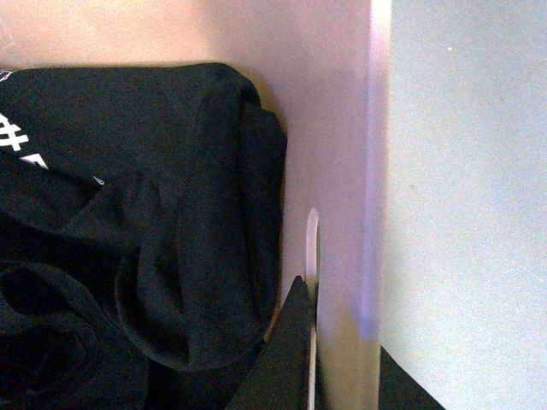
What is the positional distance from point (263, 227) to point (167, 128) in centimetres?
8.2

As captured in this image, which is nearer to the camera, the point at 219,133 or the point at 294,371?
the point at 294,371

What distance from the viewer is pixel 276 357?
66 mm

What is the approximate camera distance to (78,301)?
0.214m

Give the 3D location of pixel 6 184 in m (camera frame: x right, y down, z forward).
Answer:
(-0.172, -0.016, 0.217)

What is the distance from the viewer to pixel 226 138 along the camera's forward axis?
15.3 centimetres

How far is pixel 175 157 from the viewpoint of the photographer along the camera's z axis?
19.0cm

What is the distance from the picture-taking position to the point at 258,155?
0.161 meters

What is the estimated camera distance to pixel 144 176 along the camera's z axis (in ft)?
0.678

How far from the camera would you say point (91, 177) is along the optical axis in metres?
0.219

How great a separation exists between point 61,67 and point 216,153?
0.123 meters

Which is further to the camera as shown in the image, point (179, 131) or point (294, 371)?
point (179, 131)

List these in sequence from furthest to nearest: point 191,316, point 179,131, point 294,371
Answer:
point 179,131 > point 191,316 > point 294,371

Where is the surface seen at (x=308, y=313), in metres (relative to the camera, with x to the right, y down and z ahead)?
(0.008, 0.024, 0.078)

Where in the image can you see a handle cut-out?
(312, 248)

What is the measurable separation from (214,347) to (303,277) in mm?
62

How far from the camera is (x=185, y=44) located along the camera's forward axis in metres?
0.169

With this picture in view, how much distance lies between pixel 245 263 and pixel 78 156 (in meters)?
0.139
